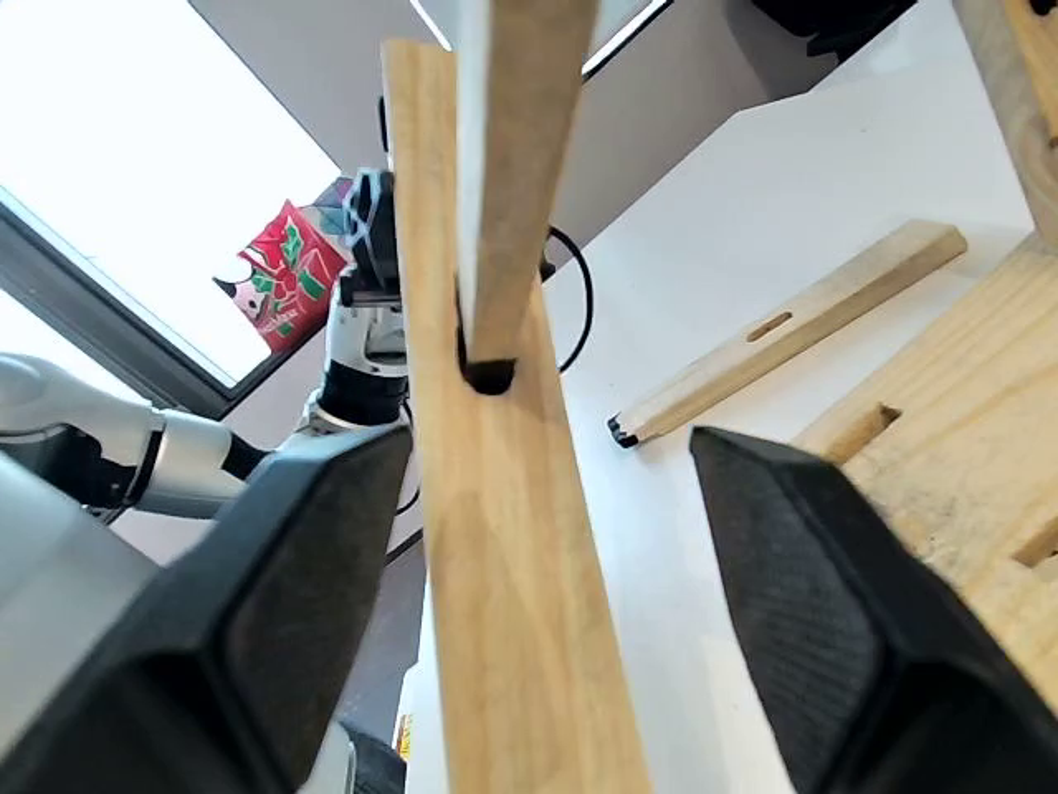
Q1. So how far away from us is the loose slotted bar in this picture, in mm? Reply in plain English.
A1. About 318mm from the camera.

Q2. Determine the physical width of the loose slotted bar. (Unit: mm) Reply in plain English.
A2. Somewhere near 33mm.

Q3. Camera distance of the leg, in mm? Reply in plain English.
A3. The depth is 351mm.

